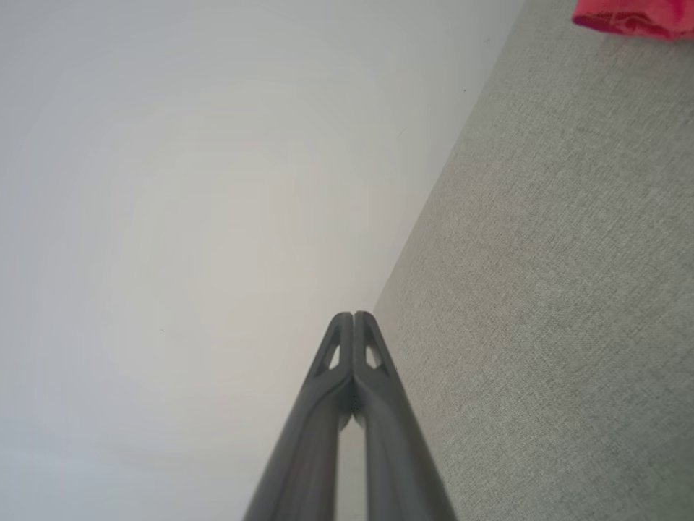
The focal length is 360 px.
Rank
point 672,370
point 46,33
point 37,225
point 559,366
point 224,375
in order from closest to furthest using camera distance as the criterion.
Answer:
point 672,370
point 559,366
point 46,33
point 37,225
point 224,375

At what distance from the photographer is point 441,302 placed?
284 millimetres

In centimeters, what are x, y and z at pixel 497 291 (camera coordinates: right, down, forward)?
(9.3, 1.9, 22.2)

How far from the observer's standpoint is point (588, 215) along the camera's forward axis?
0.564ft

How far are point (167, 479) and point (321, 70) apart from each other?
1.060m

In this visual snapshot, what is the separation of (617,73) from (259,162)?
47.7cm

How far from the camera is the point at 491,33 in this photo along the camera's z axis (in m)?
0.483

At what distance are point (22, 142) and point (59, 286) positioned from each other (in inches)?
10.26

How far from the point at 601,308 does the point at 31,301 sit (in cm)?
85.1

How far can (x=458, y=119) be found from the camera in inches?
21.19

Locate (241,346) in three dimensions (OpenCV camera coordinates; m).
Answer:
(-0.219, 0.179, 0.747)

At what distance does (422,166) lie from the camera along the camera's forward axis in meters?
0.576

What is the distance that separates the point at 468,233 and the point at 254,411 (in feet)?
2.472

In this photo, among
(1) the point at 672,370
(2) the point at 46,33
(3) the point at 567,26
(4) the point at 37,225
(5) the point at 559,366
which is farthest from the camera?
(4) the point at 37,225

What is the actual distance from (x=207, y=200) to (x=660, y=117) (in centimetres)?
57.2

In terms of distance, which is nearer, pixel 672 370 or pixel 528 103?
pixel 672 370

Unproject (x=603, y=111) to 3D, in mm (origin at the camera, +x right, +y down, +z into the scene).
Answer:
(132, -77, 179)

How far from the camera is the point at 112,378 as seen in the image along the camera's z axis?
0.758 metres

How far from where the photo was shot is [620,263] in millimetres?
151

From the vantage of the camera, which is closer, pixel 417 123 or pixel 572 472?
pixel 572 472

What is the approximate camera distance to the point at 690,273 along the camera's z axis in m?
0.124

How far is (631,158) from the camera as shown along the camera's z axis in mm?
157

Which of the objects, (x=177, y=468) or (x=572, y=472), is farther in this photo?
(x=177, y=468)
